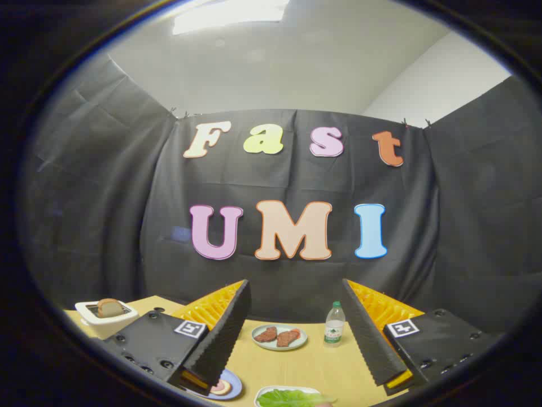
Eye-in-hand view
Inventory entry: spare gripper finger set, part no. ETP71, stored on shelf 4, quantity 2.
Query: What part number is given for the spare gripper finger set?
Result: ETP71
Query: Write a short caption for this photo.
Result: Robot gripper facing a table of food
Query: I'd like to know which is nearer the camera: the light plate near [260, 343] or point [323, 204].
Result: The light plate near [260, 343].
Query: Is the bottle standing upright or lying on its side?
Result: The bottle is standing upright.
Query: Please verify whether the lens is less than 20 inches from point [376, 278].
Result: Nope.
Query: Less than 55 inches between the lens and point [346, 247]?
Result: Yep.
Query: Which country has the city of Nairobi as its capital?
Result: Nairobi is the capital of Kenya.
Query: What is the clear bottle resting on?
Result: The bottle is resting on the light wooden table.
